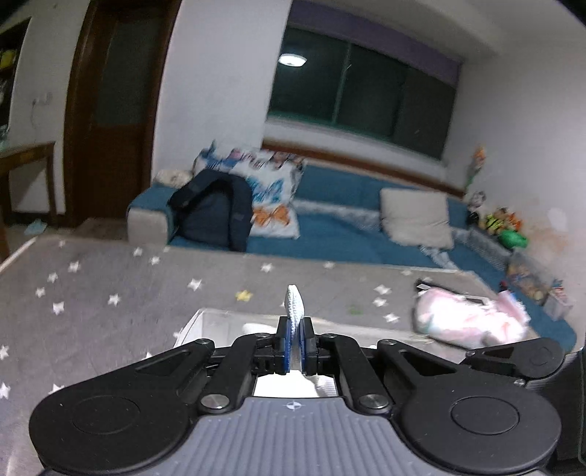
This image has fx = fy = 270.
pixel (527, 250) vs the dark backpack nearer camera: The dark backpack
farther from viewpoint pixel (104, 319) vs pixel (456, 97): Pixel (456, 97)
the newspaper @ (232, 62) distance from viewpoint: Not in frame
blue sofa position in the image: (348, 219)
